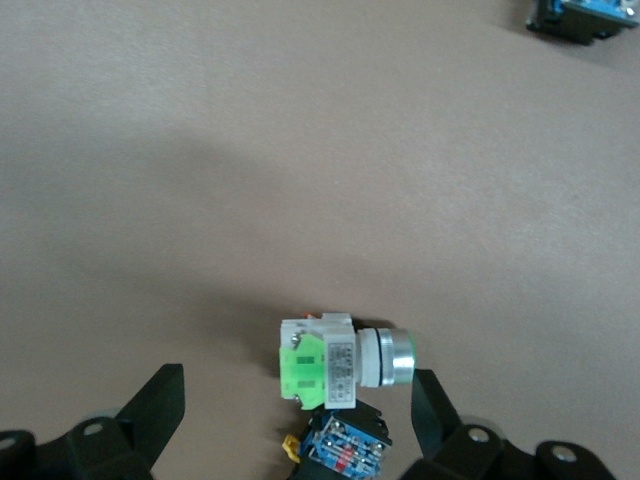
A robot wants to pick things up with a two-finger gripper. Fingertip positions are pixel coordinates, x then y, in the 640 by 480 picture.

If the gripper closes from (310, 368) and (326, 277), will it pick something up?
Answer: No

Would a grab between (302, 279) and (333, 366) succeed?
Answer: No

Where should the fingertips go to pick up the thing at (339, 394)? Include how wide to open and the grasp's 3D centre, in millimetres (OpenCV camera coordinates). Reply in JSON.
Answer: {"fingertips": [[263, 349], [372, 348]], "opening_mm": 54, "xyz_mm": [-2, 52, 191]}

